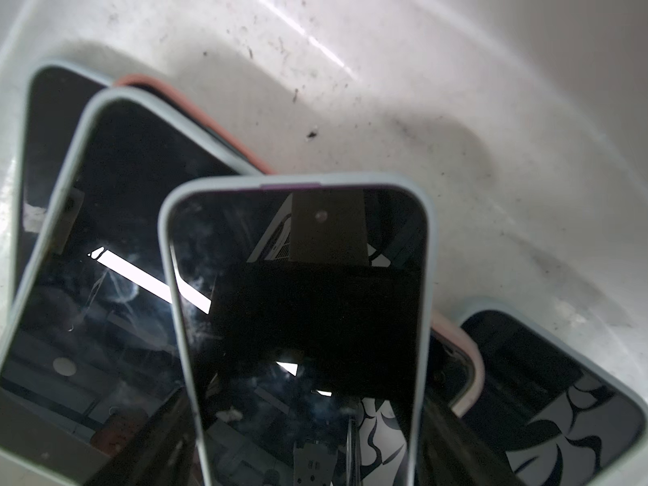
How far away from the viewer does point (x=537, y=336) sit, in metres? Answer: 0.108
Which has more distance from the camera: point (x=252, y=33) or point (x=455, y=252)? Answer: point (x=455, y=252)
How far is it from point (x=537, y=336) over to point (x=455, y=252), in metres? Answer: 0.042
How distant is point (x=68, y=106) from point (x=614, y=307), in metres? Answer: 0.217
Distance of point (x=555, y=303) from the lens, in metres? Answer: 0.120
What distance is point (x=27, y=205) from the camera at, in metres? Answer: 0.088
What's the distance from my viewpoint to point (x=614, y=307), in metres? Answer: 0.121
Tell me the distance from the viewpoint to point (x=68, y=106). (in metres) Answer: 0.081
